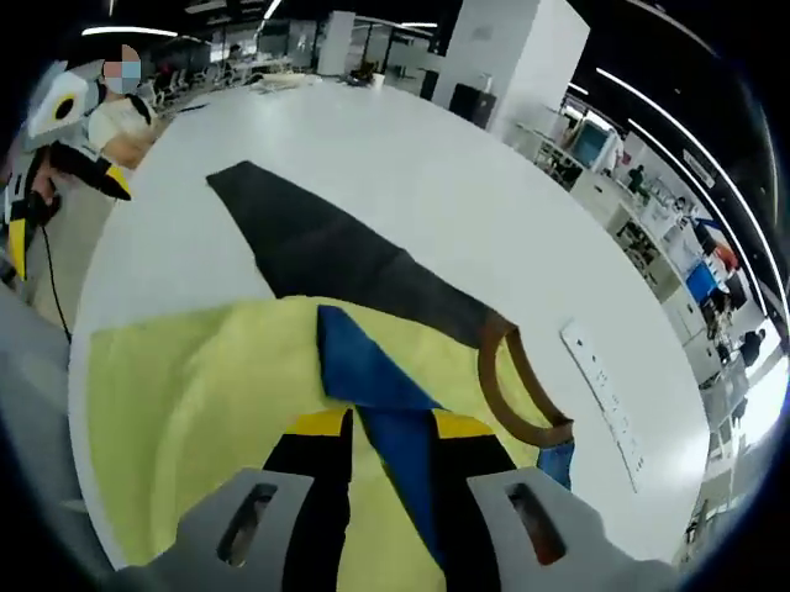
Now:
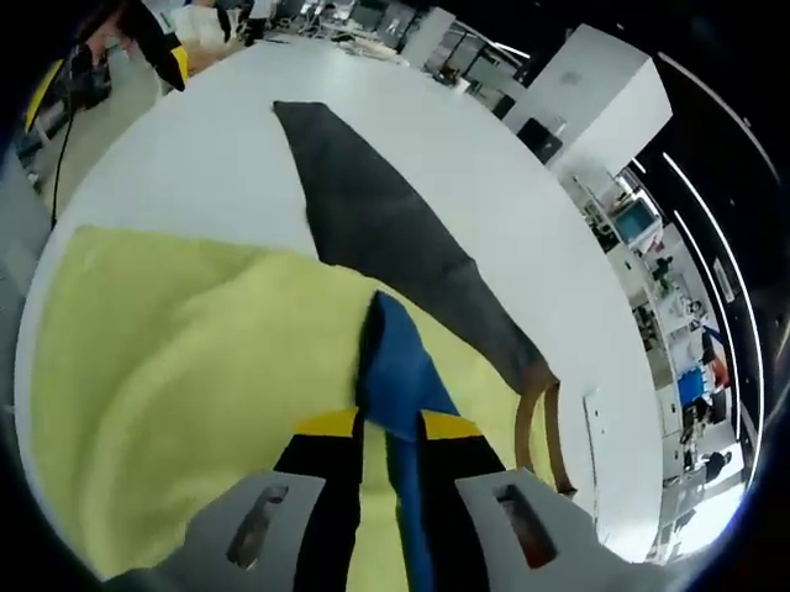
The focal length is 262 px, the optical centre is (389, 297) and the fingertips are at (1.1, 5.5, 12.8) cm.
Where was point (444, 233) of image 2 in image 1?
[374, 237]
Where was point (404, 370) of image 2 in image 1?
[351, 357]
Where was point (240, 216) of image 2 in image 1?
[208, 284]
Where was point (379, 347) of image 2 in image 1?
[327, 349]
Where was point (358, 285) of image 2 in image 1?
[306, 307]
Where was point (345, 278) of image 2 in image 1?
[294, 305]
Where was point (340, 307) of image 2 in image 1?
[296, 329]
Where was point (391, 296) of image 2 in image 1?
[333, 306]
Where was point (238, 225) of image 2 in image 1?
[209, 290]
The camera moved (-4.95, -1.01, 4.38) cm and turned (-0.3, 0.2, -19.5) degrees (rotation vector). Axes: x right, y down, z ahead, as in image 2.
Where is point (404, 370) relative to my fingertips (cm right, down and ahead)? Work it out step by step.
Match in image 1: (351, 357)
Lens distortion: small
Without the rotation = (351, 357) rotated by (0.3, -0.2, 19.5) degrees = (333, 339)
Parallax in x = 333 − 404 = -71 px
Pixels from centre = 333 − 389 = -56 px
Depth = (focal length × move right − pixels from centre × move ahead) / parallax = (262 × (-4.95) − (-56) × 4.38) / (-71) = (-1296.9 − (-245.28)) / (-71) = -1051.62 / (-71) = 14.8 cm
Right of the camera ≈ 0.9 cm
Down from the camera ≈ 4.3 cm
Offset = (right, down, depth) − fingertips = (0.9, 4.3, 14.8) − (1.1, 5.5, 12.8) = (-0.2, -1.2, 2.0) cm
Between the fingers? no
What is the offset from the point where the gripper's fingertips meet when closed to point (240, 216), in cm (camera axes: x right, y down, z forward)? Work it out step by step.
Match in image 1: (208, 284)
Lens distortion: too large to triangulate
Depth by eye ≈ 16.6 cm
Right of the camera ≈ -11.1 cm
Down from the camera ≈ -6.0 cm
Offset = (right, down, depth) − fingertips = (-11.1, -6.0, 16.6) − (1.1, 5.5, 12.8) = (-12.2, -11.5, 3.8) cm
Between the fingers? no
